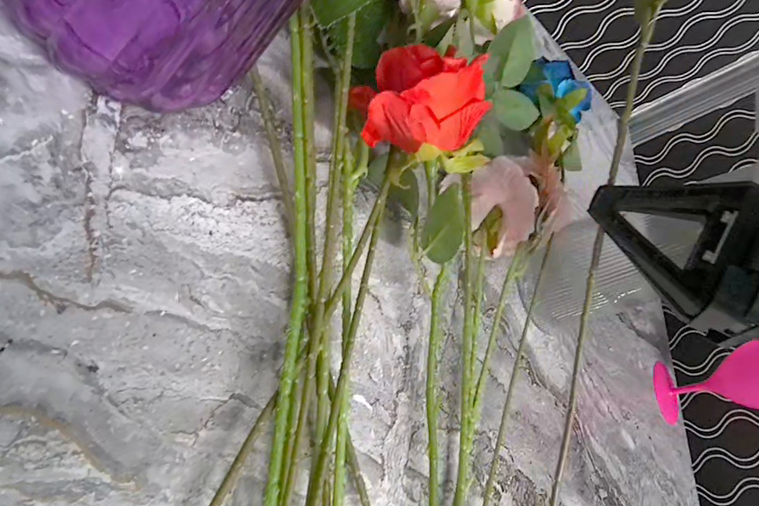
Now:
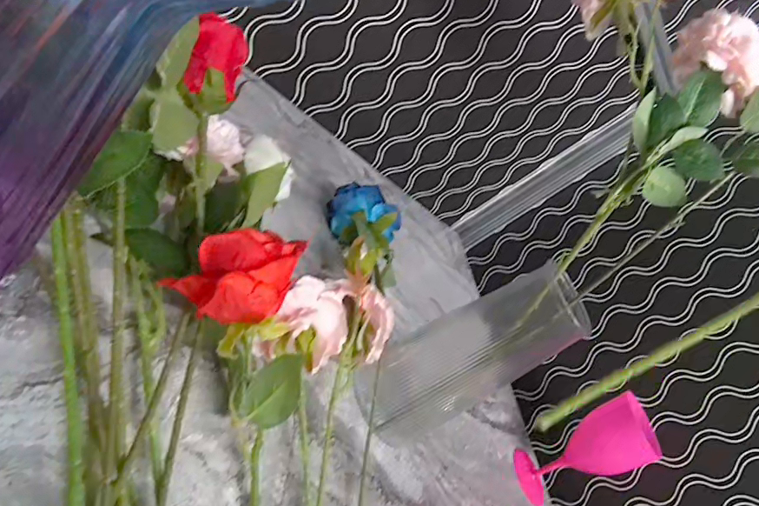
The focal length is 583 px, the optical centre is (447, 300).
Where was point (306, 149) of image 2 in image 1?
hidden
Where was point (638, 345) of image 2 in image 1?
out of view
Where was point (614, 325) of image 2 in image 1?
out of view
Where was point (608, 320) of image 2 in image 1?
out of view
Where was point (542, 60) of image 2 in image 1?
out of view
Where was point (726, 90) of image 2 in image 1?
out of view
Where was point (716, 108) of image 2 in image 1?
out of view
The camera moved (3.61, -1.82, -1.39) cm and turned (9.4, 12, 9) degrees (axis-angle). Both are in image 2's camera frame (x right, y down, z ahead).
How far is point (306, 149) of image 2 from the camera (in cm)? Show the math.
Same point in image 1: hidden, so can't triangulate
Depth ≈ 64.9 cm
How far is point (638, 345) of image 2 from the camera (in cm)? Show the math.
Same point in image 1: out of view, so can't triangulate
Depth ≈ 84.4 cm
